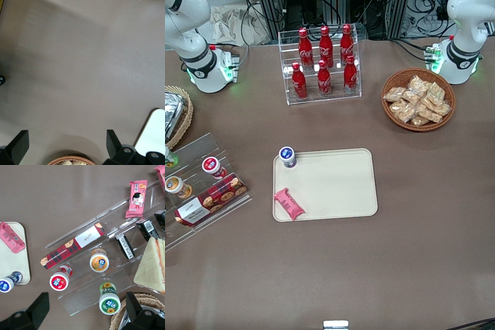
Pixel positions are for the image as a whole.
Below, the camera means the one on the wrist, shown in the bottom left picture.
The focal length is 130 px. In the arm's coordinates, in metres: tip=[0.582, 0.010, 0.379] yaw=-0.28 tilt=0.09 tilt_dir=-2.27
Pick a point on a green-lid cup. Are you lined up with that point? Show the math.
Green-lid cup: pixel (109, 303)
Going straight down, the gripper lands at: (98, 241)
Offset right in the image ≈ 0.032 m
Offset up in the image ≈ -0.125 m
Image right, in the arm's axes = (cos(yaw), sin(yaw)) = (cos(-0.28), sin(-0.28)) = (0.961, -0.276)
Image up, in the arm's axes = (-sin(yaw), cos(yaw)) = (0.276, 0.961)
Move = offset right × image right + offset up × image up = 0.032 × (0.961, -0.276) + (-0.125) × (0.276, 0.961) = (-0.004, -0.129) m
New position = tip + move = (0.582, 0.010) + (-0.004, -0.129) = (0.578, -0.119) m
Distance to move = √((-0.004)² + (-0.129)²) = 0.129 m
Lined up (within 0.02 m)? 0.129 ≥ 0.02, so no
